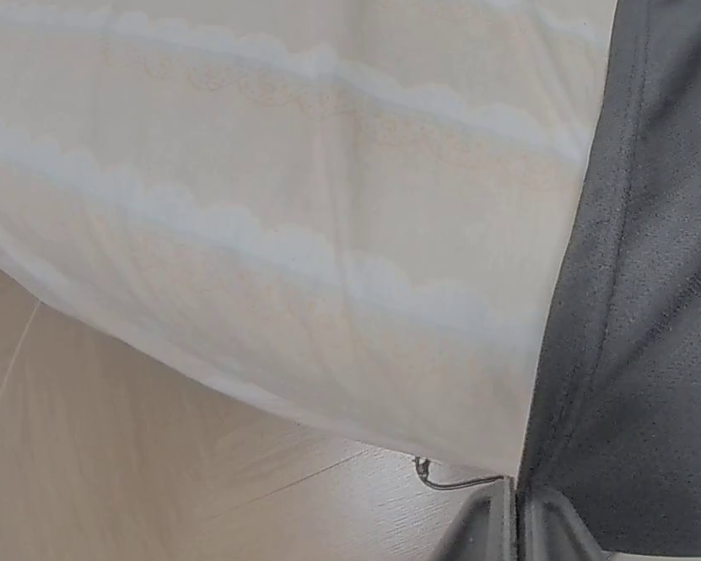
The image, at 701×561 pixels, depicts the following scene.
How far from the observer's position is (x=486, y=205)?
14.4 cm

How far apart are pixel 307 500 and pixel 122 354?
0.34 metres

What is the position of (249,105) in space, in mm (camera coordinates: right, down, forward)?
(-43, -68, 175)

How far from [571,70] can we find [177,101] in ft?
0.55

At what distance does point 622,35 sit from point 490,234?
0.12 m

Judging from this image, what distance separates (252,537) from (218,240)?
0.50 metres

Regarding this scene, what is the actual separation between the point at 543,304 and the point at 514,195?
0.04 m

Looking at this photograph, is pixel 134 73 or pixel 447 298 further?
pixel 134 73

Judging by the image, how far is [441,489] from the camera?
500 millimetres

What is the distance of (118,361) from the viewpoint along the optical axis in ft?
2.09

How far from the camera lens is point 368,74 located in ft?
0.56

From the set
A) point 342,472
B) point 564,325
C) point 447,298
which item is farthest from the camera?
point 342,472

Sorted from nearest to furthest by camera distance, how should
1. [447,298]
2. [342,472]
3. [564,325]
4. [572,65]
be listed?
[564,325] < [447,298] < [572,65] < [342,472]

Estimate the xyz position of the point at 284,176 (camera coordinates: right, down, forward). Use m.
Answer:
(-0.025, -0.037, 0.162)

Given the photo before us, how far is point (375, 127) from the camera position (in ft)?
0.53

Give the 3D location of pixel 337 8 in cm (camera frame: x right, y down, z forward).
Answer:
(-1.3, -12.4, 18.8)

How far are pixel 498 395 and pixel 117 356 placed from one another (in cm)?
64.4

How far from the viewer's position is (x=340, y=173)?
0.16m

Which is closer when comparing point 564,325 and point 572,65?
point 564,325

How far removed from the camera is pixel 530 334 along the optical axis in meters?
0.13

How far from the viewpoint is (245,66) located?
0.601ft

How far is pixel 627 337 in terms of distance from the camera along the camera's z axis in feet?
0.37

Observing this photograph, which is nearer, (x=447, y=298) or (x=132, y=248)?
(x=447, y=298)
